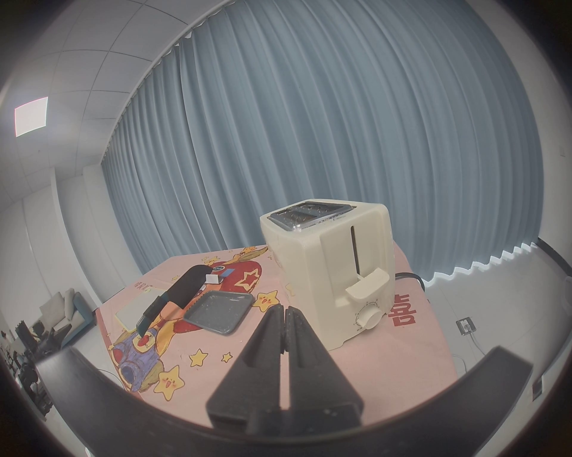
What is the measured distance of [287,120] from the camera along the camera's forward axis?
0.84 metres

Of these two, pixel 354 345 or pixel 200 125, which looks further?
pixel 200 125

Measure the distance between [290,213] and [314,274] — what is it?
14.4 centimetres

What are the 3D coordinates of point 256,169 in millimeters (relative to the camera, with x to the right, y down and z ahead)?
(-203, -405, 1015)

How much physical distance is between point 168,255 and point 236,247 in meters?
1.32

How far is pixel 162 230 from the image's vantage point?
5.442 feet

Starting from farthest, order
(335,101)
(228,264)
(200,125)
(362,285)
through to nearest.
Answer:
(200,125) > (335,101) > (228,264) > (362,285)

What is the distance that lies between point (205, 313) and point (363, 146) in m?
1.05

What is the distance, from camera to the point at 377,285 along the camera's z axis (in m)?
0.14

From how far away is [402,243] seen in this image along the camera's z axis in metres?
0.91

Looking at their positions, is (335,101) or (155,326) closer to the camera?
(155,326)

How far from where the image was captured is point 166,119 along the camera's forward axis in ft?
3.46

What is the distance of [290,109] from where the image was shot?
0.80 meters

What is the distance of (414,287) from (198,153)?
1446mm

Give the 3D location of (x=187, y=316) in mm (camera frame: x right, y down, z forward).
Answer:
(-221, 200, 284)

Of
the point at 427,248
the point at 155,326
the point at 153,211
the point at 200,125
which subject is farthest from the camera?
the point at 153,211

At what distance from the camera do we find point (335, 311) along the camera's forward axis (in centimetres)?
15.1

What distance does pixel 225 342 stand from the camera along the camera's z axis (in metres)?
0.22

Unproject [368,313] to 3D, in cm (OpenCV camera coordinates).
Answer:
(9.7, 10.0, 15.4)

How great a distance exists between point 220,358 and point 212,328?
6.9 centimetres

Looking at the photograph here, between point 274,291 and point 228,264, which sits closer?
point 274,291

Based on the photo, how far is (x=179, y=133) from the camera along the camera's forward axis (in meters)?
1.08

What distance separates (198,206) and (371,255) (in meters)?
1.45
